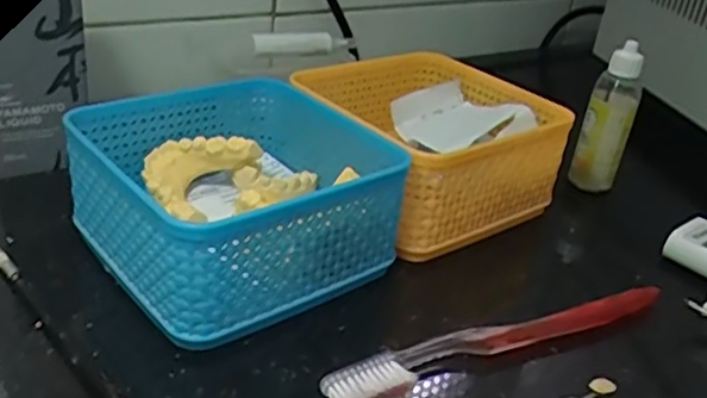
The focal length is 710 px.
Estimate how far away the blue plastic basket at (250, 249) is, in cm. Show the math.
Endpoints: (73, 212), (401, 212)
Actual size ≈ 16.6 cm
Size in pixels = 401 − 73 = 328 px
Distance from the camera = focal length × actual size ÷ size in pixels = 710 × 16.6 ÷ 328 = 35.9 cm
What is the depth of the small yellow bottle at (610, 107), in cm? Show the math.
Endpoints: (634, 39), (586, 191)
Actual size ≈ 11.2 cm
Size in pixels = √((634 − 586)² + (191 − 39)²) = 159 px
Distance from the camera = focal length × actual size ÷ size in pixels = 710 × 11.2 ÷ 159 = 50.0 cm
